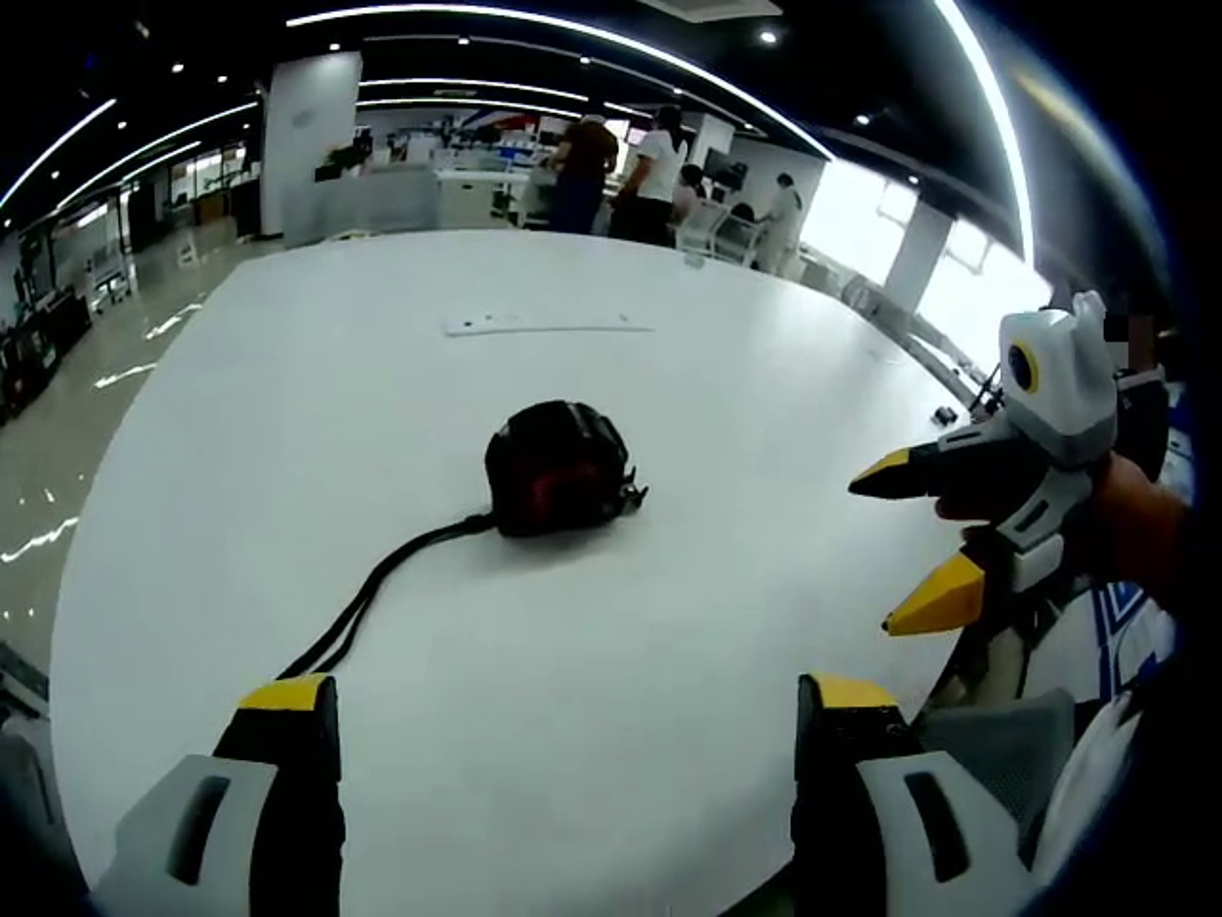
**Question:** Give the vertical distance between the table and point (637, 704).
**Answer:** 0.0 cm

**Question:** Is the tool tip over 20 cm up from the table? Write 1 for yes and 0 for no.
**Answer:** 0

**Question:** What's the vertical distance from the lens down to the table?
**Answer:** 22.3 cm

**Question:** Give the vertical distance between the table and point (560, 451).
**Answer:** 7.7 cm

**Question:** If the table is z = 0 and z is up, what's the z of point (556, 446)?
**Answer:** 7.9 cm

